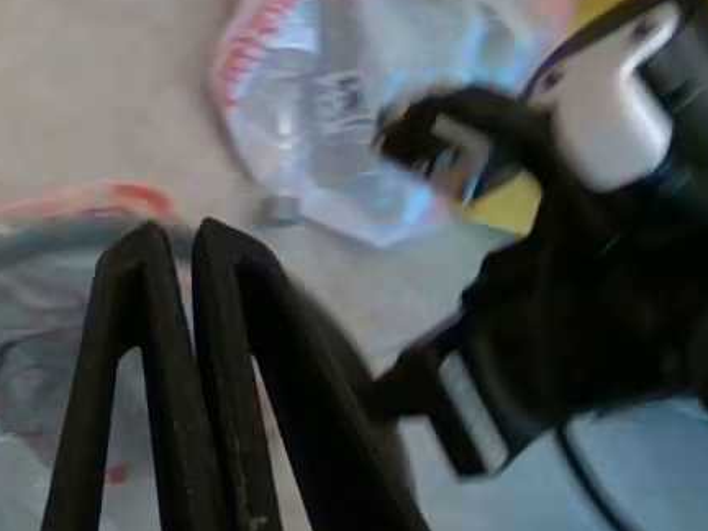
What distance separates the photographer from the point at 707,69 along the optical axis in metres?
0.298

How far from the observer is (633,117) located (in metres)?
0.290

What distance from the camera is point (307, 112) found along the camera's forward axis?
900 mm

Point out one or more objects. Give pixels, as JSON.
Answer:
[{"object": "full trash bag", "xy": [374, 77]}]

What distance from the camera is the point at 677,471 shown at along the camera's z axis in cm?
118.2

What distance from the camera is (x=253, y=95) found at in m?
0.874

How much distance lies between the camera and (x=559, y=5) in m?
0.771

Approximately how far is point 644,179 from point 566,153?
0.021 m

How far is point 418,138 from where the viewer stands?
353 millimetres

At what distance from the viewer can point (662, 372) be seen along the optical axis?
0.343 metres

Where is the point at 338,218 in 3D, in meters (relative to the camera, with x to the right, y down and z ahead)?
(-0.018, -0.039, 0.916)

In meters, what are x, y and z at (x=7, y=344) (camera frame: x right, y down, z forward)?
(-0.195, 0.044, 0.574)
